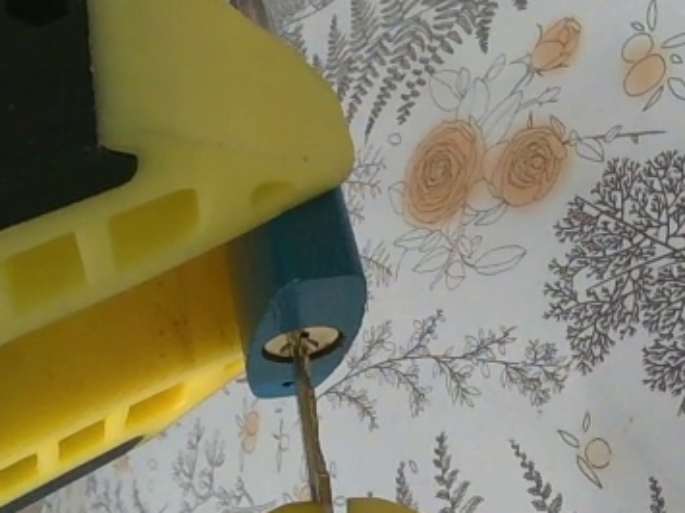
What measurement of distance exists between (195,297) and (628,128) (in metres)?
0.142

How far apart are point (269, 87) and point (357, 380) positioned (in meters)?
0.201

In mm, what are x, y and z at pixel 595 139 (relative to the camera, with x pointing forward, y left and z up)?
(216, -72, 33)

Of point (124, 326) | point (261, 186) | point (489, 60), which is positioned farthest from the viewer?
point (489, 60)

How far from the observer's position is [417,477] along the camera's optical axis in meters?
0.236

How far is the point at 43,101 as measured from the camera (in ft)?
0.206

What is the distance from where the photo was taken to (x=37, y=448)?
4.04 inches

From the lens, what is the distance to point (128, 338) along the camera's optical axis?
11.1 centimetres

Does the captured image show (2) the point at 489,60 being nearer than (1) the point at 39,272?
No

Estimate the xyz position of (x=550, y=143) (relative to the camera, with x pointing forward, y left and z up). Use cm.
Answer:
(23.0, -6.3, 3.4)

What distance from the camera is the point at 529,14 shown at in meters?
0.254

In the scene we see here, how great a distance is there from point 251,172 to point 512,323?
15.7 centimetres

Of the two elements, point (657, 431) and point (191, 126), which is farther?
point (657, 431)

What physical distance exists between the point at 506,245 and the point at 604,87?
5.4cm

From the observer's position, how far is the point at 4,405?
0.335ft

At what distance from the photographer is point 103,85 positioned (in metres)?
0.066

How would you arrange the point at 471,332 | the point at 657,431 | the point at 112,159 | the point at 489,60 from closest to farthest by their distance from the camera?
the point at 112,159, the point at 657,431, the point at 471,332, the point at 489,60

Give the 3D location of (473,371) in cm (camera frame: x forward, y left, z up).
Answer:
(22.9, -4.0, -3.5)

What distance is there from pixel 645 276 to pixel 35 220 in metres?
0.163

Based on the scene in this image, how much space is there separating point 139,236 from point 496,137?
0.623ft

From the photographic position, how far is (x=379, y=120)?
0.312m

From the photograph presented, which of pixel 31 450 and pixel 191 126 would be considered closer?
pixel 191 126

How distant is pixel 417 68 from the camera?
29.9 cm
